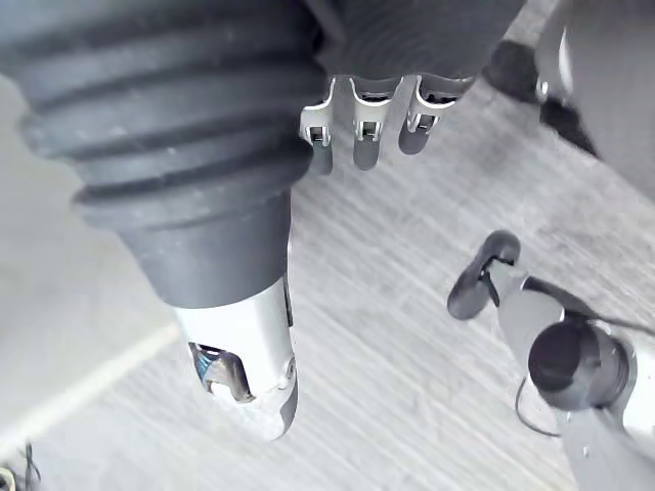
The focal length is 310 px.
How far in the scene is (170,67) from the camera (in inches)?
2.38

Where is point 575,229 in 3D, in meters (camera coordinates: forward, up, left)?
(0.536, 0.048, -0.448)

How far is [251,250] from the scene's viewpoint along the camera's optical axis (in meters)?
0.087

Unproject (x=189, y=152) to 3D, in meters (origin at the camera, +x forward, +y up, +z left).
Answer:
(0.068, 0.023, 0.029)

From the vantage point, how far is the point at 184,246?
0.258 feet

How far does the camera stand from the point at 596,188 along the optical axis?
51.6 cm

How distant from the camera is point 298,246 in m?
0.667

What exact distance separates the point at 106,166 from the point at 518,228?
2.085 feet

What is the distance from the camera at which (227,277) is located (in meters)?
0.087

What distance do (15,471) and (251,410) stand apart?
6.077ft

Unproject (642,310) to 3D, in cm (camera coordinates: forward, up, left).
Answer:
(53.6, -9.5, -57.3)

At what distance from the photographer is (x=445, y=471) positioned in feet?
2.308

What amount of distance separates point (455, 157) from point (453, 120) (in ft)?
0.205

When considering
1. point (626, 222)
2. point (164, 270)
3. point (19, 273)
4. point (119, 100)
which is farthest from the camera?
point (626, 222)

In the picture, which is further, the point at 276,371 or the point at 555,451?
the point at 555,451

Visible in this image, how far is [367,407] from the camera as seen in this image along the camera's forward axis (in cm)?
71.7

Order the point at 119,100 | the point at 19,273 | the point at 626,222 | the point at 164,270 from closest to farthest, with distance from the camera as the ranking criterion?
the point at 119,100 → the point at 164,270 → the point at 19,273 → the point at 626,222

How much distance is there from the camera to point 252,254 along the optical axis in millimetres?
88

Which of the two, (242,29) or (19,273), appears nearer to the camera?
(242,29)

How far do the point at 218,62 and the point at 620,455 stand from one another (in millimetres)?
366

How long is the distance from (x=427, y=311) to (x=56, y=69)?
64.8 centimetres

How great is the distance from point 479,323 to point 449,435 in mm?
274

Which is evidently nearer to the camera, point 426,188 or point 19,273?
point 19,273
